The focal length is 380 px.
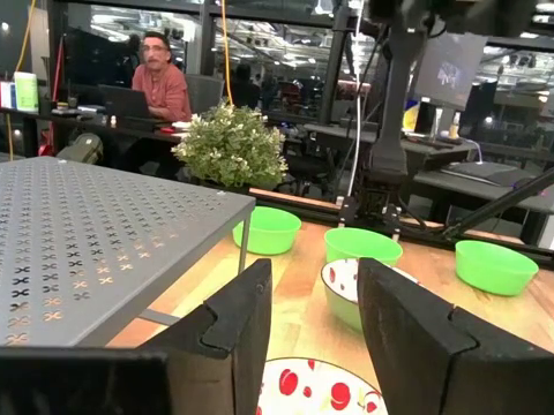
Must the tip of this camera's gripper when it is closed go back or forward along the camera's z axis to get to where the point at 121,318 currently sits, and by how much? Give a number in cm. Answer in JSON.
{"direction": "forward", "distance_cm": 5.8}

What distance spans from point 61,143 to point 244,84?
1487mm

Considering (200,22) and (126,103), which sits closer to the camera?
(126,103)

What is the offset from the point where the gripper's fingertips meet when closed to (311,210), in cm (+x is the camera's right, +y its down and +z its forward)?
(6.2, -1.4, 68.4)

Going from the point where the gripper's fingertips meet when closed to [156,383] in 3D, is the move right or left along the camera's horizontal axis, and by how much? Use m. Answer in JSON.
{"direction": "left", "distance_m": 0.021}

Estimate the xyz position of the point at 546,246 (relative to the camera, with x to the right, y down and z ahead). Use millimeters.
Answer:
(575, 83, 793)

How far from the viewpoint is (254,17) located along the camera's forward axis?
119.89 inches

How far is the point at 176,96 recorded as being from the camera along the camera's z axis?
2.407m

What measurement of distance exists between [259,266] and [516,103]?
294.3 cm

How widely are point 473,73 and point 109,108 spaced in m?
1.971

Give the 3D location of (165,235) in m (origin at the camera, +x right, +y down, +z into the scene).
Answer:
(-0.072, 0.018, 0.242)

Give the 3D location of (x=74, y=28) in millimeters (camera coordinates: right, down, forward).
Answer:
(-1819, -1610, 3327)

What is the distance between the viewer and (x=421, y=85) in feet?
3.567

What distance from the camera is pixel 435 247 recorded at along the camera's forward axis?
0.710 metres

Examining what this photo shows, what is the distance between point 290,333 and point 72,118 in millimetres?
2231

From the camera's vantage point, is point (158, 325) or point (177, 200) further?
point (158, 325)

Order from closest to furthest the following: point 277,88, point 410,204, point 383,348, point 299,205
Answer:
point 383,348
point 299,205
point 410,204
point 277,88

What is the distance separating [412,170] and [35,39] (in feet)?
12.135

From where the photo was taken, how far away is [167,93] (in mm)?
2397

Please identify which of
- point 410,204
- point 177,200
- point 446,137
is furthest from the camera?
point 446,137

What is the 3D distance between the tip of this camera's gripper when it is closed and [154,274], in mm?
113

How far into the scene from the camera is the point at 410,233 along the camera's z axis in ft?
2.362

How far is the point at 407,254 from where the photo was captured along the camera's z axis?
0.660 metres

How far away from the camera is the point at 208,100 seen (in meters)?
2.643

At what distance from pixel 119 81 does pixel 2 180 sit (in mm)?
3493

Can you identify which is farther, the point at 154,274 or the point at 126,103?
the point at 126,103

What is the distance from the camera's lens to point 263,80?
123.69 inches
